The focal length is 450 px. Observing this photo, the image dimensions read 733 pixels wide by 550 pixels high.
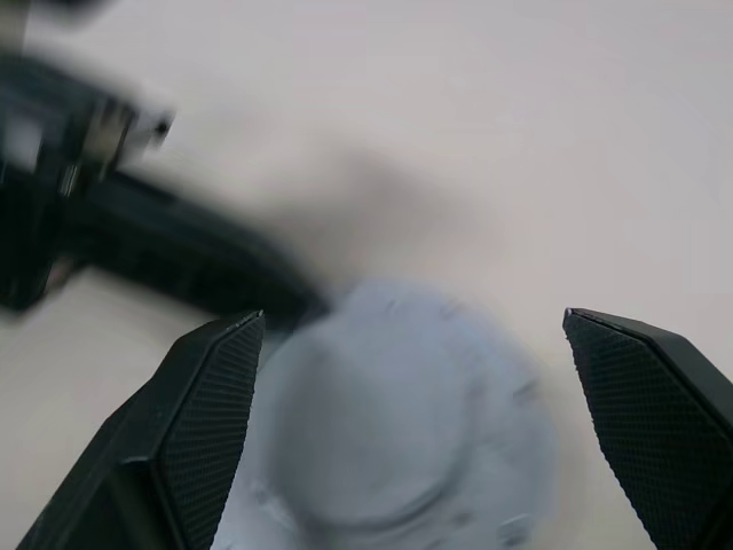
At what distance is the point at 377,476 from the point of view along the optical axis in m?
0.12

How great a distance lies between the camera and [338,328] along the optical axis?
14.7 cm

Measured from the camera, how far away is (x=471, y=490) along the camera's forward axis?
117mm

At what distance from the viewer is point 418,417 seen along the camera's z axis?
0.13 metres

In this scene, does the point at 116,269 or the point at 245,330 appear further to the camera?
the point at 116,269

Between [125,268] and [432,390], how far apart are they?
92 mm

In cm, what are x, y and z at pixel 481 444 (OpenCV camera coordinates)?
(3.2, 4.5, 12.4)

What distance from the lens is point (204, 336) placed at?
78 mm

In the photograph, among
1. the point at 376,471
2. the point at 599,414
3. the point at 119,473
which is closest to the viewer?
the point at 119,473

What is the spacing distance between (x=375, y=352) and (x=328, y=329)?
1.7 cm

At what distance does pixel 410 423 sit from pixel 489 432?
2.2 cm

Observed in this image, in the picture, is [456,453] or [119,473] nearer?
[119,473]

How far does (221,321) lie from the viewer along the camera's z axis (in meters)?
0.09

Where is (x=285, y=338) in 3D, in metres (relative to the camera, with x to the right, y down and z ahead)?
(-0.023, 0.019, 0.140)

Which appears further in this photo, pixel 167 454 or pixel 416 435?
pixel 416 435

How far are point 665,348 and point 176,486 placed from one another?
77mm

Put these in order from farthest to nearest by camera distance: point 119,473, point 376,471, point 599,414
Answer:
point 376,471
point 599,414
point 119,473

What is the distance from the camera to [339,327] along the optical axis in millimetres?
148

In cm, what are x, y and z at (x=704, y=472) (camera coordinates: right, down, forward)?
(4.6, 2.6, 6.1)

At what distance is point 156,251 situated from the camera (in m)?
0.12

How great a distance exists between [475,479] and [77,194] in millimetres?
125

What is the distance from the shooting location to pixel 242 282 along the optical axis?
130 millimetres
